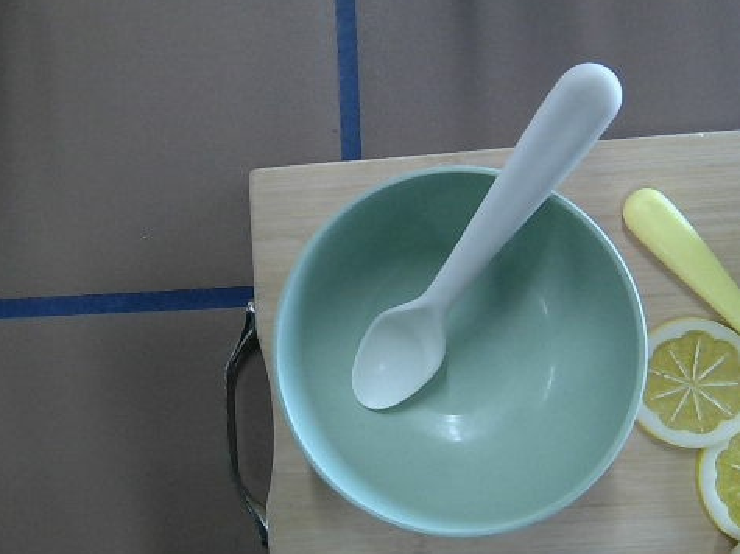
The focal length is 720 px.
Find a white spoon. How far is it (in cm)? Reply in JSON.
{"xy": [401, 350], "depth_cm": 30.4}
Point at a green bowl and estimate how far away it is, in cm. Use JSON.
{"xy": [522, 419], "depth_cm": 30.3}
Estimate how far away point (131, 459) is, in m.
0.36
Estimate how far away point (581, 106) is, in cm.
23.8
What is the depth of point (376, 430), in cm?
30.8
